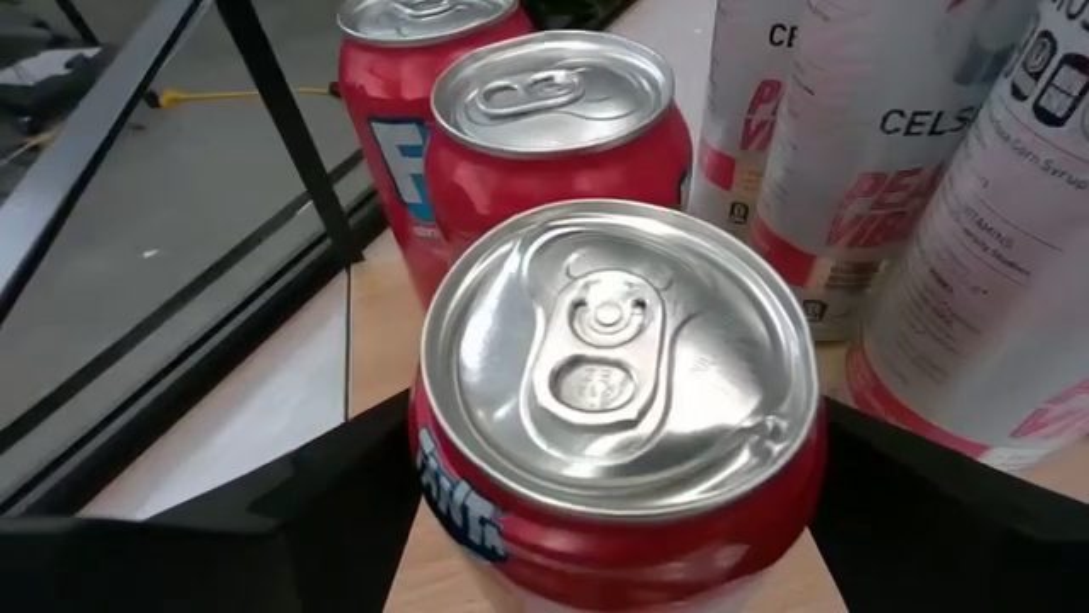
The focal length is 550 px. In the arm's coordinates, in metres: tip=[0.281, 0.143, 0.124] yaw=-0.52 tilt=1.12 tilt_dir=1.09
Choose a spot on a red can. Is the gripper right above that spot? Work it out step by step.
Red can: pixel (616, 424)
Going straight down, the gripper lands at: (600, 407)
Gap right in the picture ≈ 0.001 m
Gap up in the picture ≈ -0.024 m
Picture right, in the arm's axes = (cos(yaw), sin(yaw)) = (cos(-0.52), sin(-0.52)) = (0.868, -0.497)
Picture up, in the arm's axes = (-sin(yaw), cos(yaw)) = (0.497, 0.868)
Move = gap right × picture right + gap up × picture up = 0.001 × (0.868, -0.497) + (-0.024) × (0.497, 0.868) = (-0.011, -0.021) m
New position = tip + move = (0.281, 0.143) + (-0.011, -0.021) = (0.270, 0.122) m
Distance to move = √((-0.011)² + (-0.021)²) = 0.024 m
Lined up (within 0.02 m)? 0.024 ≥ 0.02, so no
